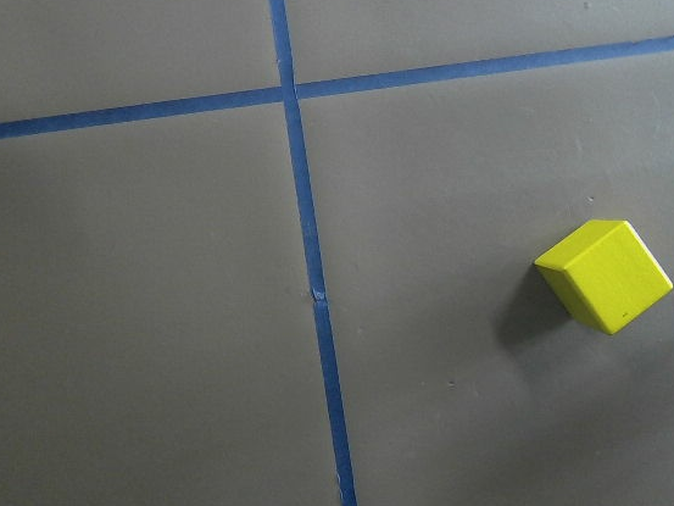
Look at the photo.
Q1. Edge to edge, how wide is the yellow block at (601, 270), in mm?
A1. 59 mm.

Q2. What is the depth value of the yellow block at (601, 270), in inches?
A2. 12.9 in.

